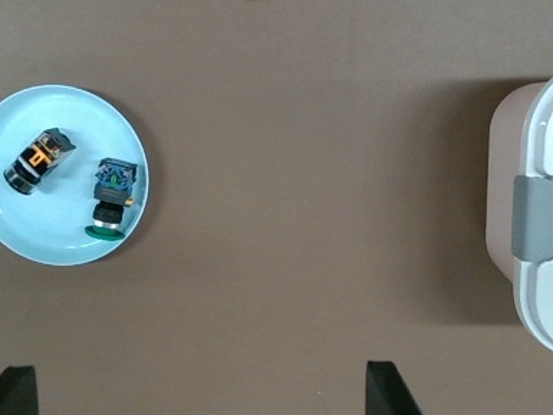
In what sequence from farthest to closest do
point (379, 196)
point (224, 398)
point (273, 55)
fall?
point (224, 398) → point (379, 196) → point (273, 55)

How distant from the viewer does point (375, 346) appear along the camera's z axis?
2.015ft

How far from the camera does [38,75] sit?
0.54 m

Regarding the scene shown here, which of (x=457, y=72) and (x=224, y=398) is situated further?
(x=224, y=398)

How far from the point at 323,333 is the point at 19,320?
329 mm

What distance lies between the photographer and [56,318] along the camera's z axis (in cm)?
59.7

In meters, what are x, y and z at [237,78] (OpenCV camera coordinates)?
(-0.039, -0.129, 0.544)

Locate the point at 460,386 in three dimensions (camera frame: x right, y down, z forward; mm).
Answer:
(197, 192, 628)

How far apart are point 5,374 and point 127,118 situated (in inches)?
17.22

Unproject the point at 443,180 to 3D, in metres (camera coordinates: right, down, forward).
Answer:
(0.168, -0.029, 0.575)

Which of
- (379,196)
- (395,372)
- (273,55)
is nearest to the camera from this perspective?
(395,372)

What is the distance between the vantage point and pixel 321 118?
55.6cm

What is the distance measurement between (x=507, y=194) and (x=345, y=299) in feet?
0.69

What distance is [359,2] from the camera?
0.53m

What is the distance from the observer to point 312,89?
1.803 feet

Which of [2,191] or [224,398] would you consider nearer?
[2,191]

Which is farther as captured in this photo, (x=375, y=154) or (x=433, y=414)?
(x=433, y=414)

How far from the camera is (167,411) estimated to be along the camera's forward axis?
62.5 centimetres

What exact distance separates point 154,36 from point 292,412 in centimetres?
42.7

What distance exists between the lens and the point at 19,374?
0.14 meters

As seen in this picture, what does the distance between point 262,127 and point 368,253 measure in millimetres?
172

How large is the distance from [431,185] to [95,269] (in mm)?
360

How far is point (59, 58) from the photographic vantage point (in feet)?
1.75
